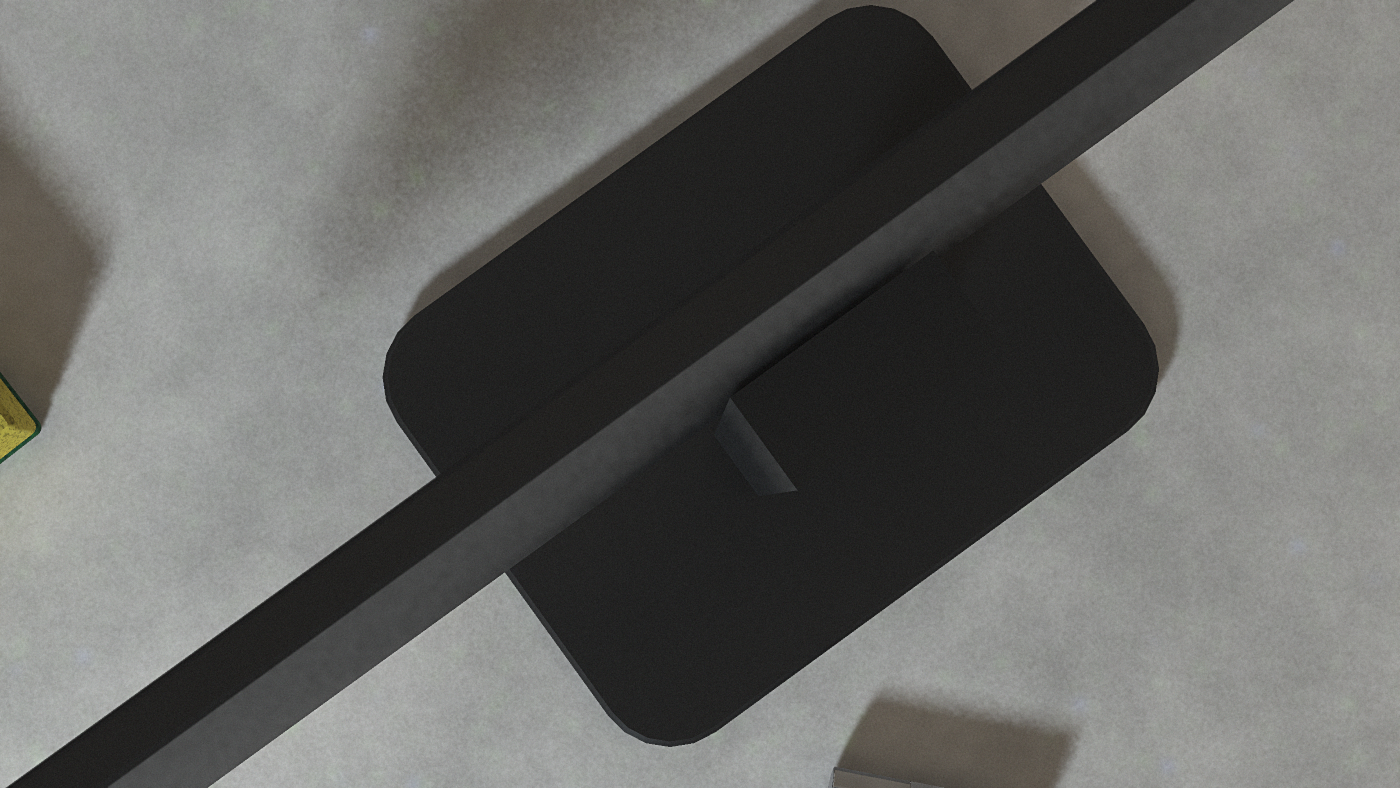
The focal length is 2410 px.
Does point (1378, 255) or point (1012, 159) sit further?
point (1378, 255)

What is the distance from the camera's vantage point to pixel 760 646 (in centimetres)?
79.1

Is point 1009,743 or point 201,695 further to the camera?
point 1009,743

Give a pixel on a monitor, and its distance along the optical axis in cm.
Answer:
[696,528], 79.3 cm

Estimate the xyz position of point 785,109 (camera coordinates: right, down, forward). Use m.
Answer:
(0.028, -0.095, 0.800)

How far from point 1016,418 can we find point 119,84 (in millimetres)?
320

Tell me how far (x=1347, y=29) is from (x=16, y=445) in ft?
1.530

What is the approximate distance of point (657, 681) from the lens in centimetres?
79.1

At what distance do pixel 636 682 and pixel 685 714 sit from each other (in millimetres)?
19

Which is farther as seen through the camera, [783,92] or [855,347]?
[783,92]

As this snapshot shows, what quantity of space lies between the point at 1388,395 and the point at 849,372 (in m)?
0.344

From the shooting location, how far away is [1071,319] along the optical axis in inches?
31.39

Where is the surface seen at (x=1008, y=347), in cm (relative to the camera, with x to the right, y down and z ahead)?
(10.2, -1.5, 79.7)

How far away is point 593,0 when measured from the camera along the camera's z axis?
0.811 m

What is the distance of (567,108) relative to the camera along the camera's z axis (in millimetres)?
810

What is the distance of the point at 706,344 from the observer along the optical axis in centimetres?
32.5

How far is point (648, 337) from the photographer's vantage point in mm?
325

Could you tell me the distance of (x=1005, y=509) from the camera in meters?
0.794
